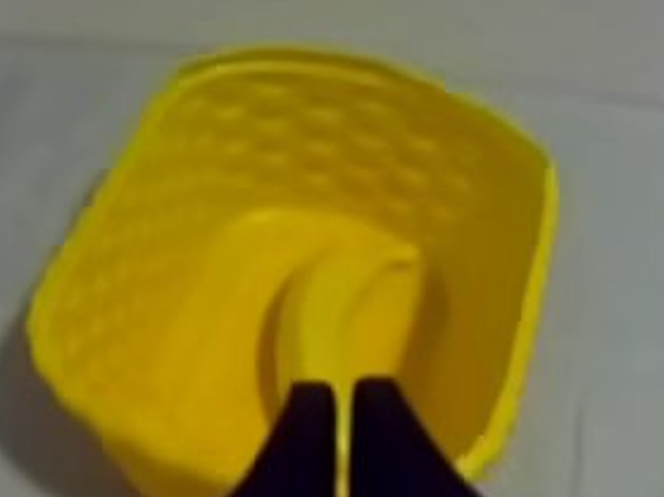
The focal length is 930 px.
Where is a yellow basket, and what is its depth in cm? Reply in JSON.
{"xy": [153, 241], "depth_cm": 44.6}
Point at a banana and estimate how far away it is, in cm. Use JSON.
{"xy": [353, 300], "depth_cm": 48.6}
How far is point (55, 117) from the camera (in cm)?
57.0
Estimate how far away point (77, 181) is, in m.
0.535
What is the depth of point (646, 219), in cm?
56.1
